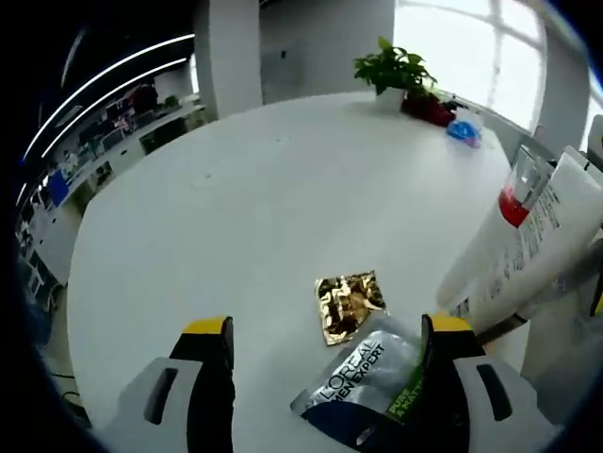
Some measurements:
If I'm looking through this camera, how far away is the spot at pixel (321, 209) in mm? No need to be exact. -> 273
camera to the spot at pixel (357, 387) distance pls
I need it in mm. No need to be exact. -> 123
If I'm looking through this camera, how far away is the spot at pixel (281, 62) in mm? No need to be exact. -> 2072
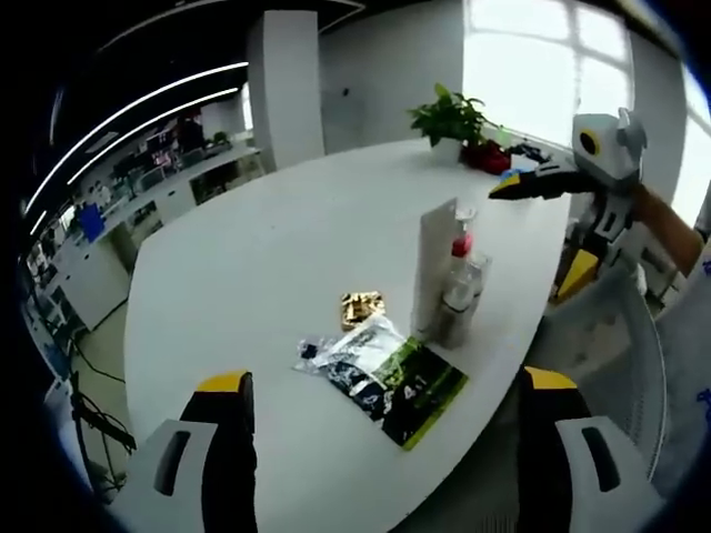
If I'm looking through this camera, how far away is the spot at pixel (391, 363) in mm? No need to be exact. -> 274
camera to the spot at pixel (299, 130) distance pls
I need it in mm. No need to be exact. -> 2302
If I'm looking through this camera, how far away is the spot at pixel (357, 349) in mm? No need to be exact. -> 292
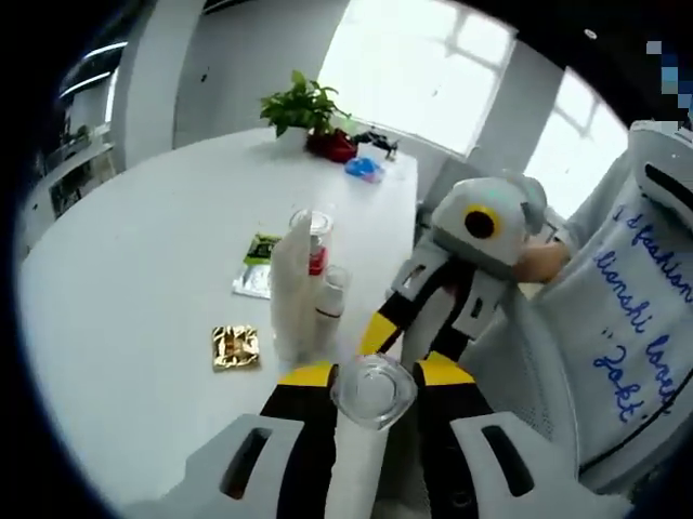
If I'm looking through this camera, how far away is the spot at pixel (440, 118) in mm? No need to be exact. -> 1839
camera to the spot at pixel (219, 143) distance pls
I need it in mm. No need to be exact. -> 856
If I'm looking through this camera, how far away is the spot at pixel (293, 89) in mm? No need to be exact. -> 728
